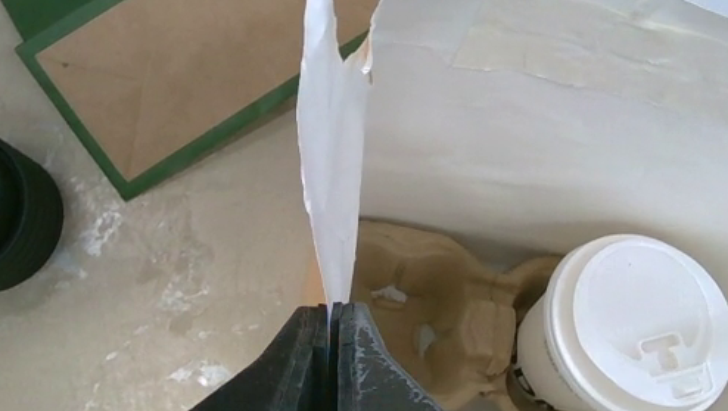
From the look of it, the spot at (x=229, y=321) is 0.388 m from the camera.
From the look of it, the spot at (x=469, y=120) is 0.246 m from the camera.
From the look of it, the spot at (x=678, y=314) is 0.269 m from the camera.
From the look of it, the spot at (x=550, y=341) is 0.278 m from the camera.
From the look of it, the spot at (x=65, y=313) is 0.378 m from the camera.
From the look of it, the spot at (x=89, y=202) is 0.393 m from the camera.
The spot at (x=249, y=56) lies at roughly 0.385 m from the camera.
